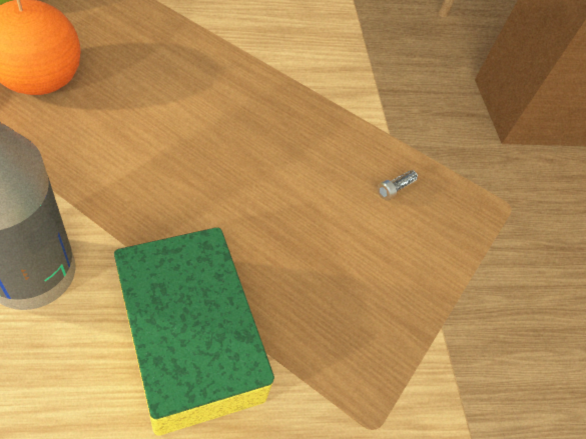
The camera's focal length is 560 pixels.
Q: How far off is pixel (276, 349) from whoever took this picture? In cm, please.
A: 36.0
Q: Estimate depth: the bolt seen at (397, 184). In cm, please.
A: 44.2
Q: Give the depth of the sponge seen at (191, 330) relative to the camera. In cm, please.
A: 31.5
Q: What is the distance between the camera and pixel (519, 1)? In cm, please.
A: 135.1
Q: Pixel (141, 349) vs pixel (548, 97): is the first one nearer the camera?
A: yes
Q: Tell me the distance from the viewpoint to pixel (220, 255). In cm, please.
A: 34.7
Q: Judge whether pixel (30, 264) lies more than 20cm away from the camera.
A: yes
